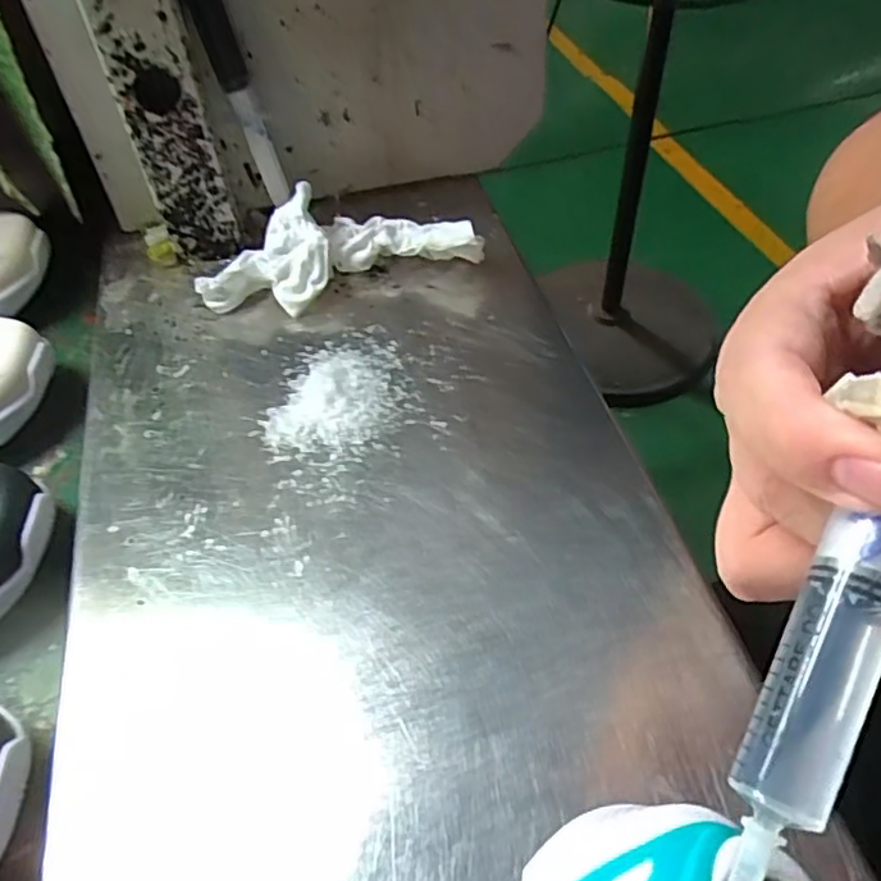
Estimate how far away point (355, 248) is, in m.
0.37
